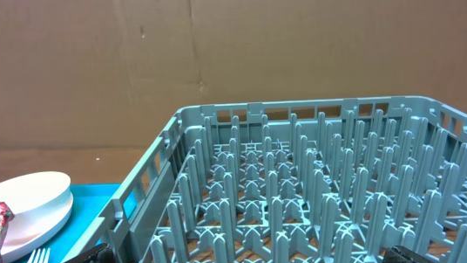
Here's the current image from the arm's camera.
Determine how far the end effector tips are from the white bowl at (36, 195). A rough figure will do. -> 44cm
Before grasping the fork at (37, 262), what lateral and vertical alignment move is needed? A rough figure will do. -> 25cm to the left; 18cm down
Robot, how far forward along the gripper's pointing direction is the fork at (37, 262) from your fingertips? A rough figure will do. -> 17cm
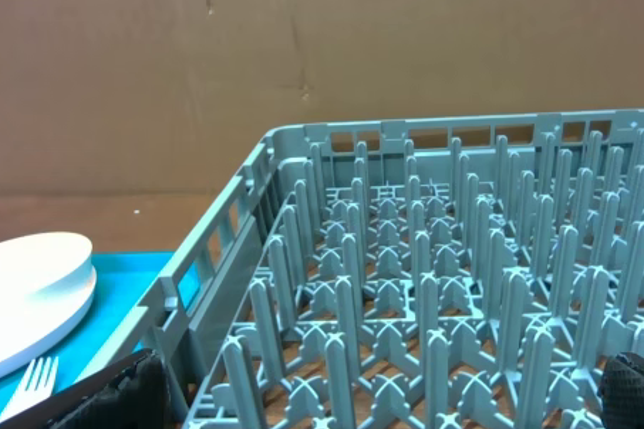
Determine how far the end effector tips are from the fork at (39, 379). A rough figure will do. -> 35cm
